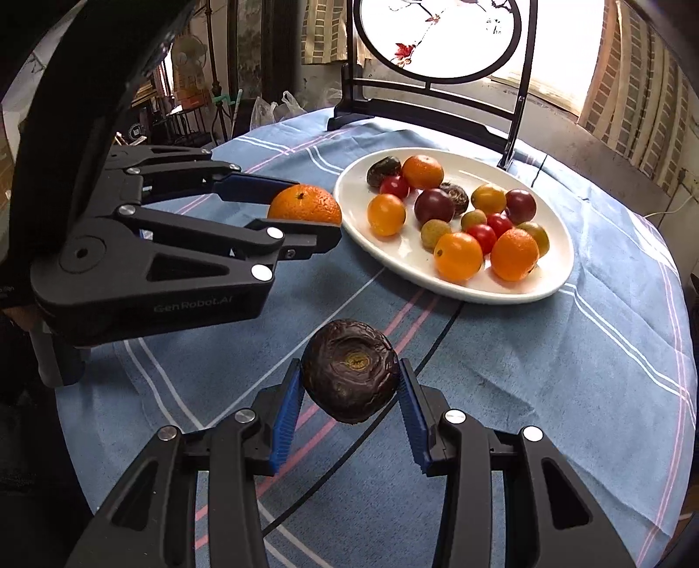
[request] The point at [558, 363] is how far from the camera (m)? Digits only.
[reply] 0.160
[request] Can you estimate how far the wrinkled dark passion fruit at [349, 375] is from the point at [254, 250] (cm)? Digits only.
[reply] 6.1
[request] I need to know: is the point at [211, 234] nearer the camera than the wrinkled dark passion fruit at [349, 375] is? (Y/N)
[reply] Y
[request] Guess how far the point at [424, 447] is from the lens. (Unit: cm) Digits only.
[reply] 6.8
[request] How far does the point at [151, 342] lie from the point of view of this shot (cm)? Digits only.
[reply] 16.9
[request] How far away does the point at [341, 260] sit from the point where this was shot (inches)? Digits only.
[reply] 9.0
